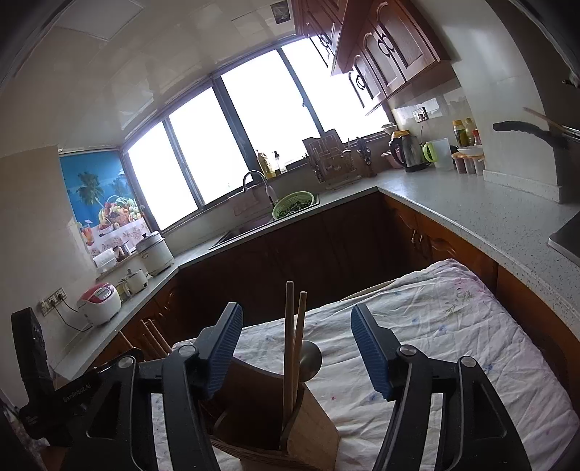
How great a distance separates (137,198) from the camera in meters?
1.999

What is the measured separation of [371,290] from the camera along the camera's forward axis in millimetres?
452

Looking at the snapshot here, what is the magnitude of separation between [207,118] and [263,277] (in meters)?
1.600

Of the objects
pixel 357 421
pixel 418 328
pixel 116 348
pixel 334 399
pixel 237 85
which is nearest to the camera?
pixel 357 421

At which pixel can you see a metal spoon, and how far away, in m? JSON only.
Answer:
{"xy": [311, 358], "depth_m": 0.164}

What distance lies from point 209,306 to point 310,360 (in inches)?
62.10

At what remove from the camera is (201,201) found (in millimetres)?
2046

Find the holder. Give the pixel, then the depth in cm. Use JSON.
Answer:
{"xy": [311, 427], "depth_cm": 15.3}

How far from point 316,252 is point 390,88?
105.3 cm

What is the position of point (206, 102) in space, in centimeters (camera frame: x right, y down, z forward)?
(-85.2, -140.7, 169.1)

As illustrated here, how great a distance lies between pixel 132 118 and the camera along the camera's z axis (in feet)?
4.900

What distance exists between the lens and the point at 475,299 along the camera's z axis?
28.7 centimetres

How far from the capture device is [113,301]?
3.204 ft

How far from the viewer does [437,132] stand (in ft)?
3.422

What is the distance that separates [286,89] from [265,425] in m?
2.150

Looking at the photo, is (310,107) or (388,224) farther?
(310,107)

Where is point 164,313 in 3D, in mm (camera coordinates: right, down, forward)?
(-819, 404, 1189)

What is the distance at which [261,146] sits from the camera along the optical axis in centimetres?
182.5

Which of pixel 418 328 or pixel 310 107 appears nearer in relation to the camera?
pixel 418 328
